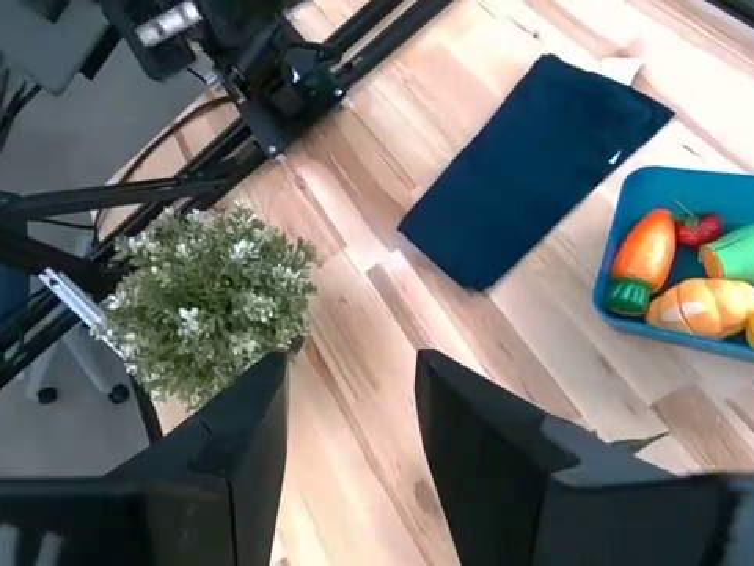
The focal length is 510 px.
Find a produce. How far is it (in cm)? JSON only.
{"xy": [706, 307], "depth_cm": 36.3}
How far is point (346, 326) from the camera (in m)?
0.55
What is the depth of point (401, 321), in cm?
52.3
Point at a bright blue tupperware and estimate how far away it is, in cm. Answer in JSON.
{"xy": [748, 198], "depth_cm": 37.8}
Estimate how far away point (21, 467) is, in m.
1.90
